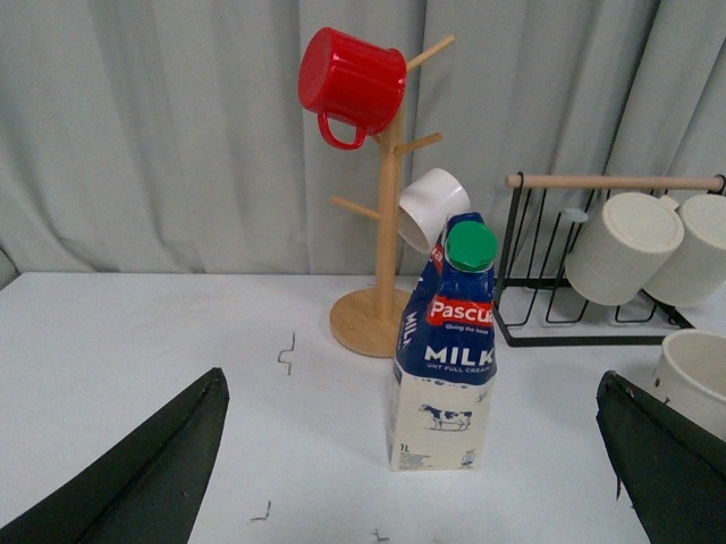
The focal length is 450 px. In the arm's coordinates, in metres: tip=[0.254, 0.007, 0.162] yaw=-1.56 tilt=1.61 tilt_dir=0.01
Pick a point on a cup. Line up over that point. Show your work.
Cup: at (352, 82)
Spot straight below the gripper: below the image
Gap right in the image ≈ -0.018 m
Gap up in the image ≈ 0.310 m
Image right, in the arm's axes = (cos(yaw), sin(yaw)) = (cos(-1.56), sin(-1.56)) = (0.011, -1.000)
Image up, in the arm's axes = (-sin(yaw), cos(yaw)) = (1.000, 0.011)
Move = gap right × image right + gap up × image up = -0.018 × (0.011, -1.000) + 0.310 × (1.000, 0.011) = (0.310, 0.021) m
Target = tip + move = (0.254, 0.007) + (0.310, 0.021) = (0.564, 0.028) m
Length of the move = √(0.310² + 0.021²) = 0.311 m
Lined up to begin with (within 0.02 m)? 0.311 ≥ 0.02, so no
